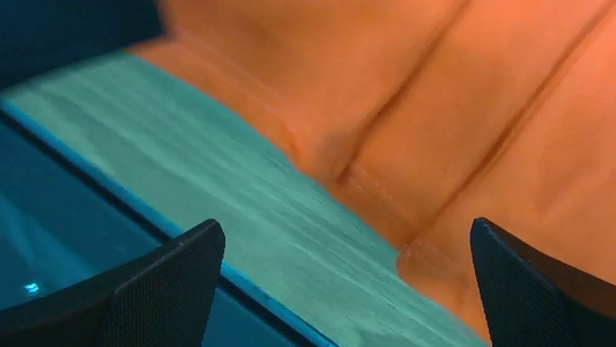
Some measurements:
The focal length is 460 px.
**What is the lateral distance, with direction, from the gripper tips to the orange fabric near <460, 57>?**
Right by 41 mm.

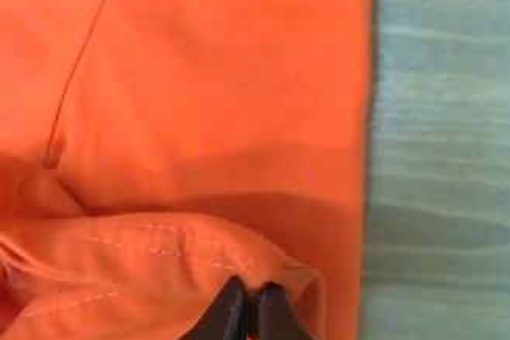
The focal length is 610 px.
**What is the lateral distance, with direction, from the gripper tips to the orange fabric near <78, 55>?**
Left by 54 mm.

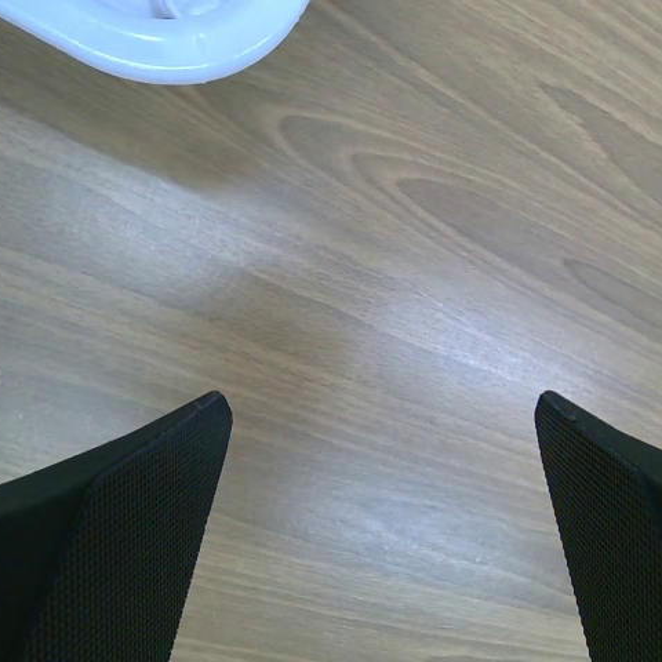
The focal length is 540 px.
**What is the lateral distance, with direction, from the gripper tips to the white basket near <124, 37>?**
Left by 55 mm.

